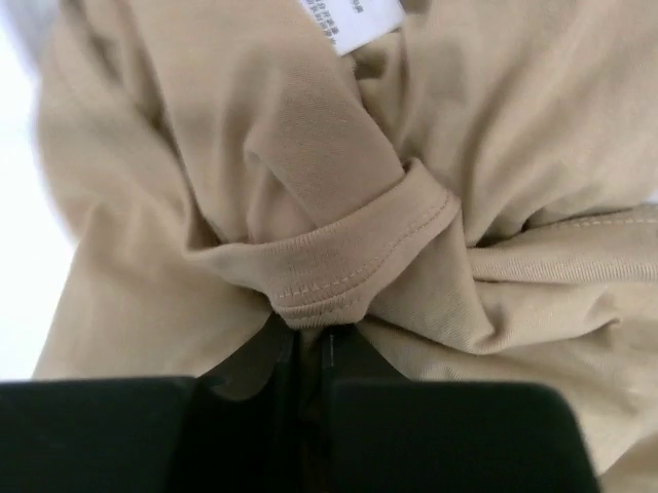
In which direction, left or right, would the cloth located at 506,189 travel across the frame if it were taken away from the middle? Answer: right
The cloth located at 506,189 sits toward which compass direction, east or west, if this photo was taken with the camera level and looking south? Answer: west
